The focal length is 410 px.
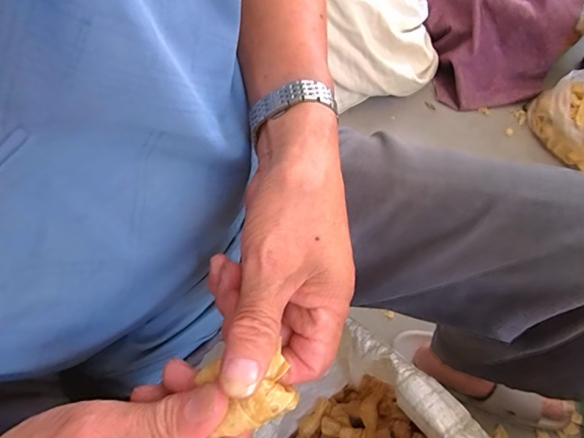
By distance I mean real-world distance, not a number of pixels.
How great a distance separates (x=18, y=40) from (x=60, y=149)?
0.159ft

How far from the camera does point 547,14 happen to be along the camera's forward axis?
90.9 centimetres

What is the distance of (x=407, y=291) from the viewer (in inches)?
13.22

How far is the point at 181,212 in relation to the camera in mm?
252

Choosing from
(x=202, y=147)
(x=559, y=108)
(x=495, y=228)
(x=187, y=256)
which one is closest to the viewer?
(x=202, y=147)

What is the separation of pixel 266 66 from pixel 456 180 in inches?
6.80

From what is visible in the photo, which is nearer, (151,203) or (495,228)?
(151,203)

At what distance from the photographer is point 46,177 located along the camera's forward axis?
0.632 feet

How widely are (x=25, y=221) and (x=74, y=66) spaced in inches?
2.98

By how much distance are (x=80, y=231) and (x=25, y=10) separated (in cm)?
10.4

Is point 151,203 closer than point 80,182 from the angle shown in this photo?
No

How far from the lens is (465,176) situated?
12.57 inches

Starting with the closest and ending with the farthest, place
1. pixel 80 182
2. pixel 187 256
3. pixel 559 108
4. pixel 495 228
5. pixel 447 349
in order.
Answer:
pixel 80 182 → pixel 187 256 → pixel 495 228 → pixel 447 349 → pixel 559 108

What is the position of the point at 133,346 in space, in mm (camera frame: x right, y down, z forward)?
(-108, 86, 296)

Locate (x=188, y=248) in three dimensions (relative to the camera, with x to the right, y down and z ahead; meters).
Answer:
(-0.065, 0.018, 0.268)

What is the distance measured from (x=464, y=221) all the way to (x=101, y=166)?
0.248m

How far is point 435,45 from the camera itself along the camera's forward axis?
1055 millimetres

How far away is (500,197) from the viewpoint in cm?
30.1

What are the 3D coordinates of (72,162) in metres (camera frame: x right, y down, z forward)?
(-0.101, -0.027, 0.197)

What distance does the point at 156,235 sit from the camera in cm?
24.7

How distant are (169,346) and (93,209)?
135 millimetres

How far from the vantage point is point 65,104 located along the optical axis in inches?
7.00
